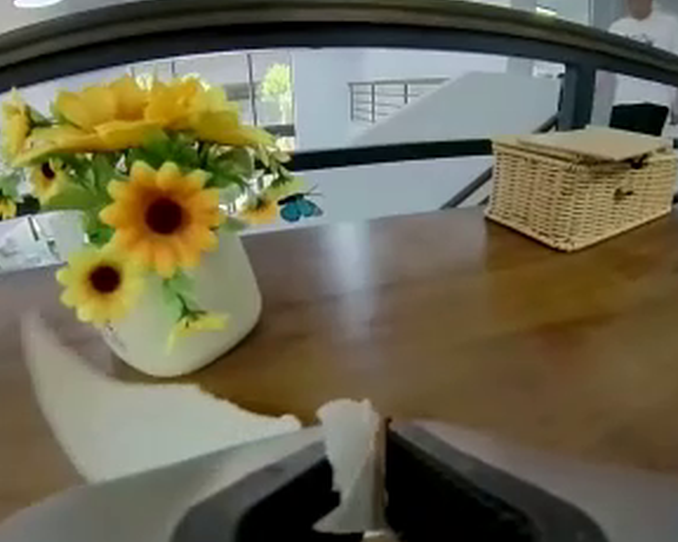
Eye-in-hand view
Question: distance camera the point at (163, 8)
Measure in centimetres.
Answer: 37.5 centimetres.

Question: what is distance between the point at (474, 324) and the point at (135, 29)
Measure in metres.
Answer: 0.523 metres.

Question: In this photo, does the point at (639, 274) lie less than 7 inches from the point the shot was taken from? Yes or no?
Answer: No.

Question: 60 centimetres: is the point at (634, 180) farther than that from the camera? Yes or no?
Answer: No.

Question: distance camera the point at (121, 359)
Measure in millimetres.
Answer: 231 millimetres.

